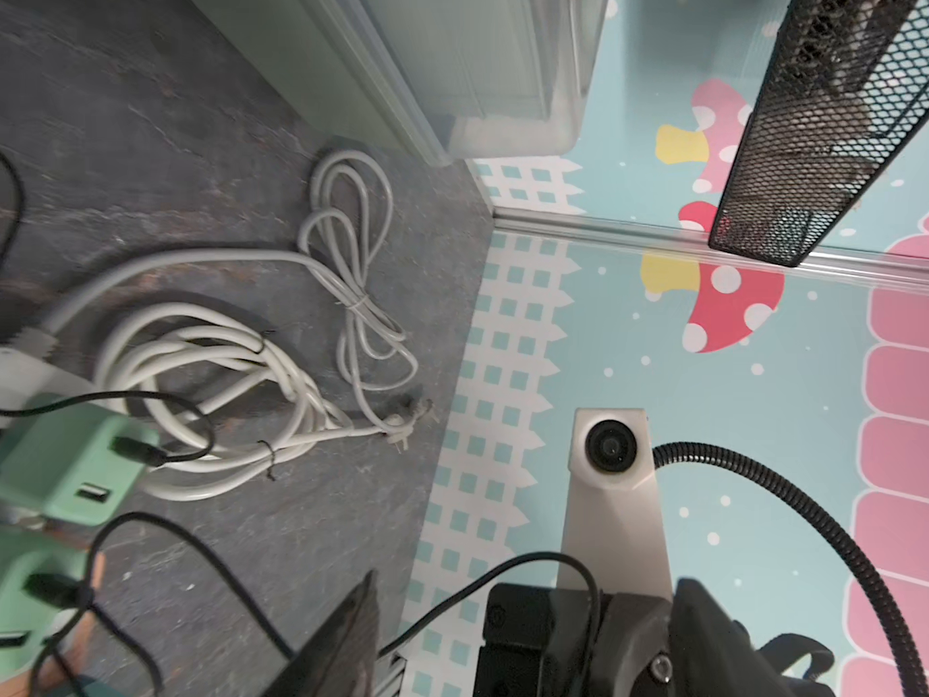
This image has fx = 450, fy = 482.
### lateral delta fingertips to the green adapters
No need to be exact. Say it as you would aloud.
Seventeen centimetres to the left

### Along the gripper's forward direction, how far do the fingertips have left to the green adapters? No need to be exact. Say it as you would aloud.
Seven centimetres

